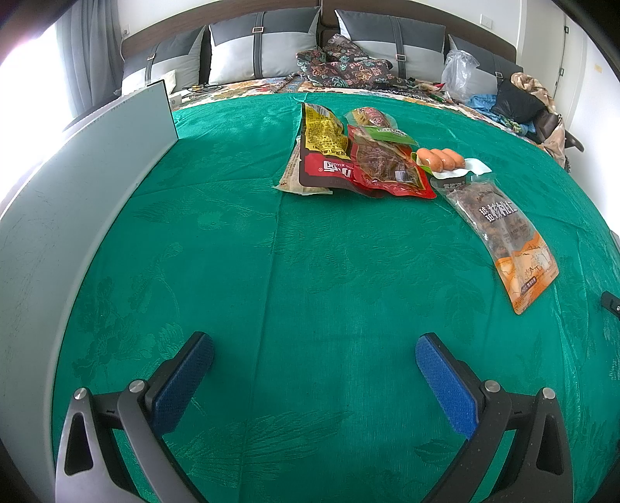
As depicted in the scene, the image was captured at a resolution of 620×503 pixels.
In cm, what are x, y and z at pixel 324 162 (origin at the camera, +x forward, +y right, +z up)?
(16.5, 0.9, 7.7)

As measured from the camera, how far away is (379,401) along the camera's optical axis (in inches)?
3.80

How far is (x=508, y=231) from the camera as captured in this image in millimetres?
145

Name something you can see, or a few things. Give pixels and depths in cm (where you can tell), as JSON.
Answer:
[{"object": "red packet", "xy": [391, 166], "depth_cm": 19.3}, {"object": "pale upright panel", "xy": [78, 201]}, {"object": "clear nut pouch", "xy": [504, 236]}]

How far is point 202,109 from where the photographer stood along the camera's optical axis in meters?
0.365

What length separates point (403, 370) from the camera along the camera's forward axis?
105 mm

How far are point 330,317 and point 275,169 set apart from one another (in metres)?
0.149

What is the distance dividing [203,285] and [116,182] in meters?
0.167

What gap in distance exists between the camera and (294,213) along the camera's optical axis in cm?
16.9

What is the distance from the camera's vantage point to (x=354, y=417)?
0.304 feet

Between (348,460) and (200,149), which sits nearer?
(348,460)

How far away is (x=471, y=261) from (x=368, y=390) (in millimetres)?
116

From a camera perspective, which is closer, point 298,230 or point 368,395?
point 368,395

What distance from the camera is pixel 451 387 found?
0.071m

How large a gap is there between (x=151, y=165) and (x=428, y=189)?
0.307m

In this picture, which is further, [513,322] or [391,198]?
[391,198]

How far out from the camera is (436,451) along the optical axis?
7.8 cm

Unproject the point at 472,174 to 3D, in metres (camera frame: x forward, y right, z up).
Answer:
(0.179, 0.153, 0.089)
